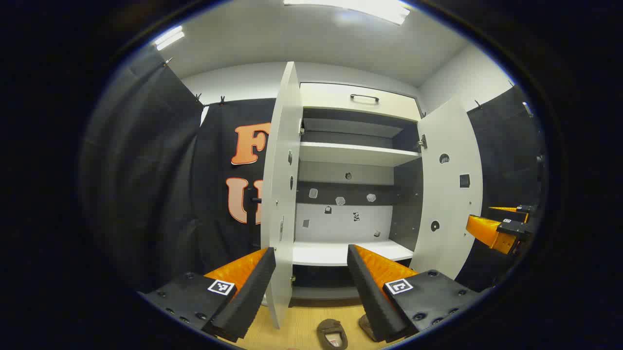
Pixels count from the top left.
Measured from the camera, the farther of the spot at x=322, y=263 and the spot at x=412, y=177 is the spot at x=412, y=177.
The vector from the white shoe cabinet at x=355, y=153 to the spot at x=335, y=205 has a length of 0.34 m.
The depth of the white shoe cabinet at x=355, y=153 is 0.57 m.
